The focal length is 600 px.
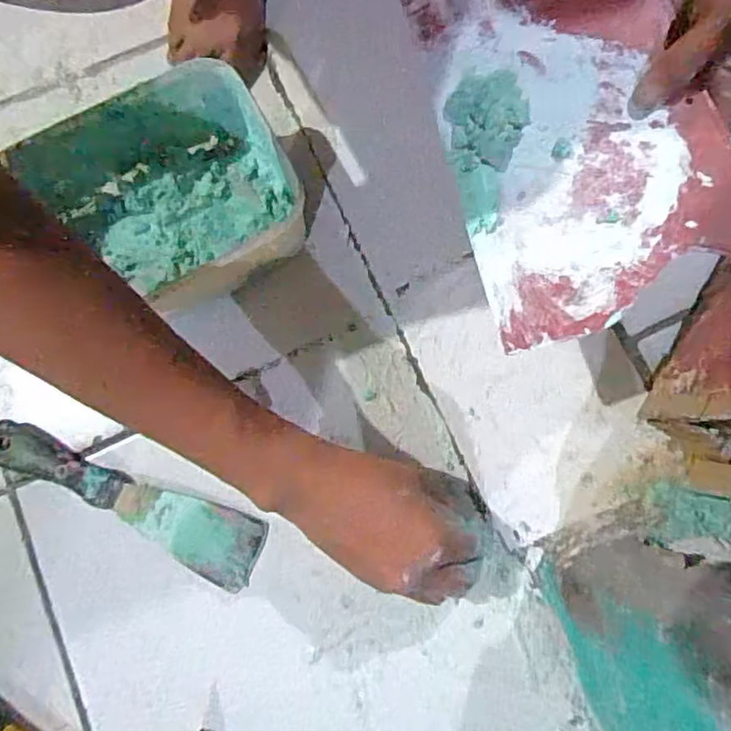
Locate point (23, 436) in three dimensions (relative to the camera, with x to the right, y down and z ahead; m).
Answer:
(-0.236, 0.048, 0.436)

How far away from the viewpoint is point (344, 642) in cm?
41.7

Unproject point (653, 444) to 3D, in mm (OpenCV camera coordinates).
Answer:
(179, 49, 373)

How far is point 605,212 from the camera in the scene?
0.29 m

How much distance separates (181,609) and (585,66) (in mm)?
421

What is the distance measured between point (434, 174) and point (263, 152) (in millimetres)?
135

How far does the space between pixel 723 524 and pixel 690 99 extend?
23.5 cm

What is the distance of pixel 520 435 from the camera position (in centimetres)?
40.5

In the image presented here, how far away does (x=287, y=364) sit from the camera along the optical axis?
44.7 centimetres

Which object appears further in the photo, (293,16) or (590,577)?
(293,16)

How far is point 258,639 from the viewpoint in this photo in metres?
0.42

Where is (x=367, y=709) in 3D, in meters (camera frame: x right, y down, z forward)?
(0.002, 0.219, 0.408)

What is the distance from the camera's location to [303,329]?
0.45m

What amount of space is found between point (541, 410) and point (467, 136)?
18.7 cm

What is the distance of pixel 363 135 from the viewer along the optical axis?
0.45 m

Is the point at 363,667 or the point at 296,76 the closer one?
the point at 363,667

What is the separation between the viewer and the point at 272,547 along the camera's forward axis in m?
0.43

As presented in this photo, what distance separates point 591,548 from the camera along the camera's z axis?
0.39 metres

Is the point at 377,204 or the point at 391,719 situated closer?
the point at 391,719

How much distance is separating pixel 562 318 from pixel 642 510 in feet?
0.52

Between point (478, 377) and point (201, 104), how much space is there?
27.9cm
